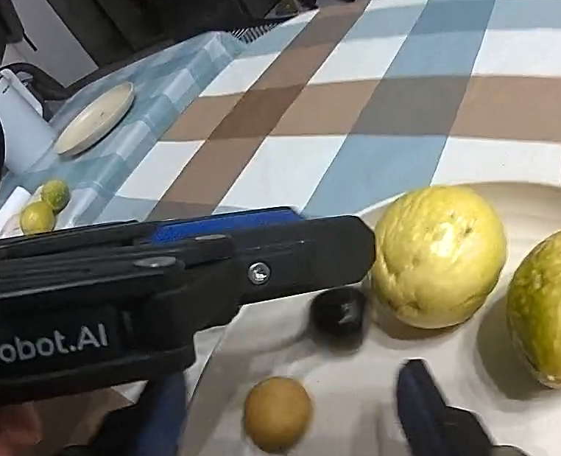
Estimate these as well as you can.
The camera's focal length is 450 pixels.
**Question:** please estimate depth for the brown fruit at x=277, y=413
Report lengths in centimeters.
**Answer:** Roughly 15.1 centimeters.

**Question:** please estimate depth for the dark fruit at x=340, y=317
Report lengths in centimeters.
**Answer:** Roughly 16.6 centimeters.

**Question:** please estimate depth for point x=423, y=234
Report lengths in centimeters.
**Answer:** Roughly 13.9 centimeters.

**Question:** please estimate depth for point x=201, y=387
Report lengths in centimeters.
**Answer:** Roughly 16.5 centimeters.

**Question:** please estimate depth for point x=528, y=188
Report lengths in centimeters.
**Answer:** Roughly 15.9 centimeters.

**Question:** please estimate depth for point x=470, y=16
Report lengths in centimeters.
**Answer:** Roughly 31.7 centimeters.

